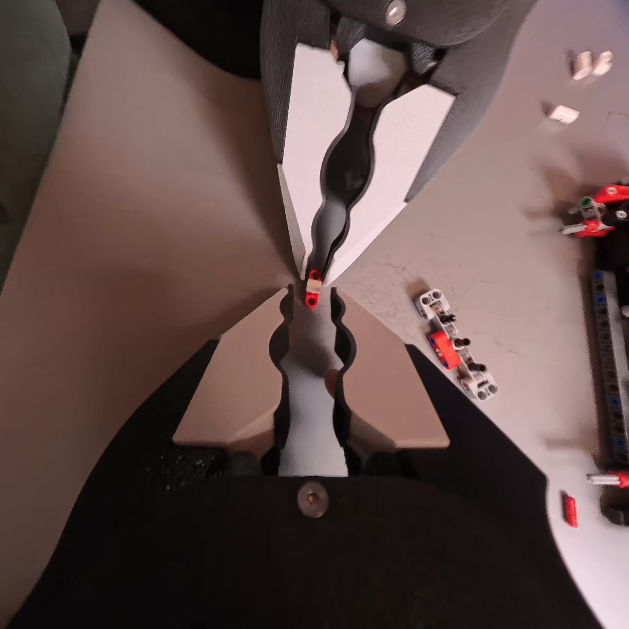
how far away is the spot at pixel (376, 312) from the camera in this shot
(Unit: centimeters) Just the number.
16.8
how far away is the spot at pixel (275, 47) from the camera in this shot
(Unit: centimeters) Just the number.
10.1
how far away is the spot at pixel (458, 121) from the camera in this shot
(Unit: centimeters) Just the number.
10.7
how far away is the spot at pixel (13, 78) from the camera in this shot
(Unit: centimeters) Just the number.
14.0
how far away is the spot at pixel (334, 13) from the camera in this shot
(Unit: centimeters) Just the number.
9.9
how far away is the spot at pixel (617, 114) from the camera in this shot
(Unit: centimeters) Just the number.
20.7
